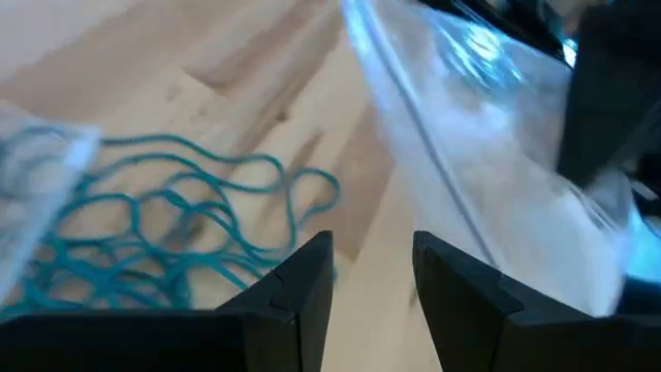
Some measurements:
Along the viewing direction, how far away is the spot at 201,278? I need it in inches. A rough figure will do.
7 inches
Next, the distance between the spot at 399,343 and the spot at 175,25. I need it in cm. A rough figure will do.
27 centimetres
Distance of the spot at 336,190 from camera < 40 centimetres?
yes
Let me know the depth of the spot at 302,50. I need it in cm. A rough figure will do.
29 centimetres
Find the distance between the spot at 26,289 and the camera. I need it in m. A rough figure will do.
0.14 metres
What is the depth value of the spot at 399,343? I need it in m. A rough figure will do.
0.20 metres
